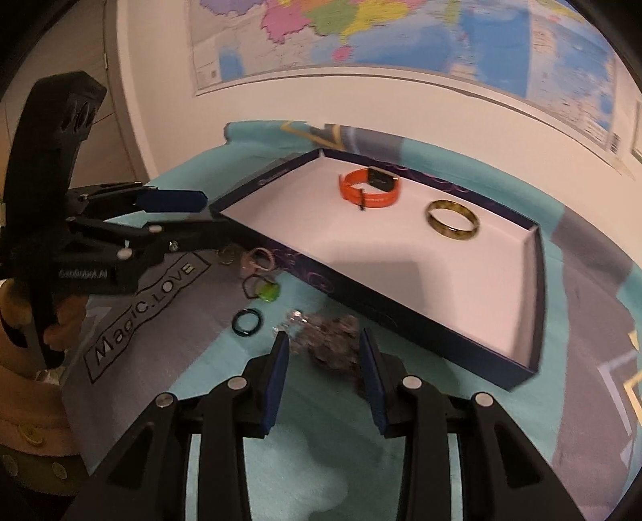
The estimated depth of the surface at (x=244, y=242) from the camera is 21.4 centimeters.
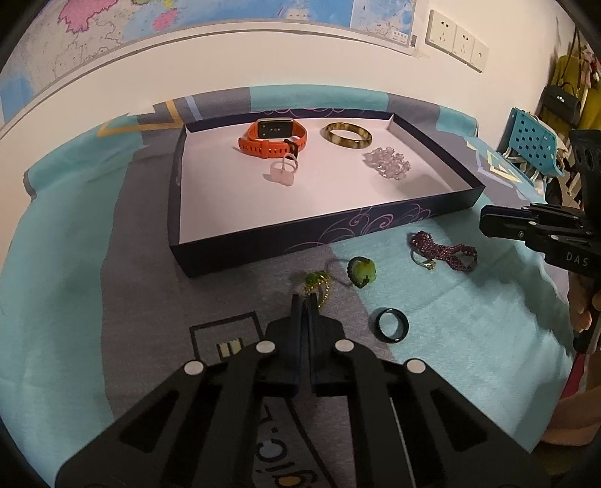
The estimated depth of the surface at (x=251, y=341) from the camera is 11.5 centimeters.
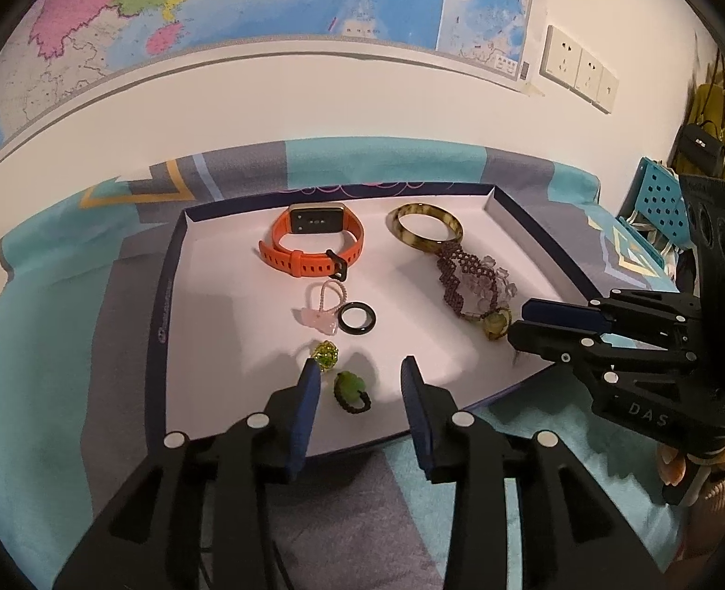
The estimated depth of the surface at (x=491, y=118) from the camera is 30.5 centimeters.
